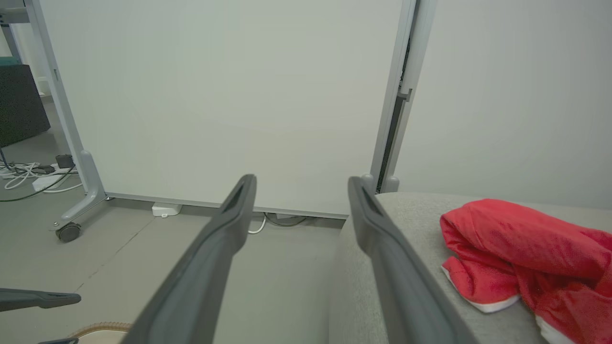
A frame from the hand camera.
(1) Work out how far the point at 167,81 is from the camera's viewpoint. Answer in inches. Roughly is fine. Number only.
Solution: 25
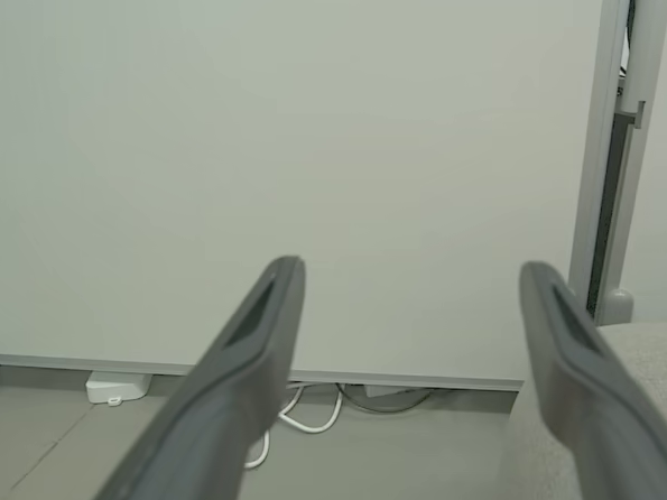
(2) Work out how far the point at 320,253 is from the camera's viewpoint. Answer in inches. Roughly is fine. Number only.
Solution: 31
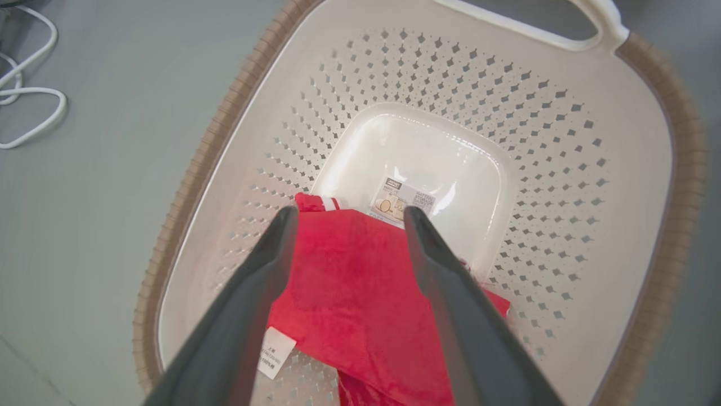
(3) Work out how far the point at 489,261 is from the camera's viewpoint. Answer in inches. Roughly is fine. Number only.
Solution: 10
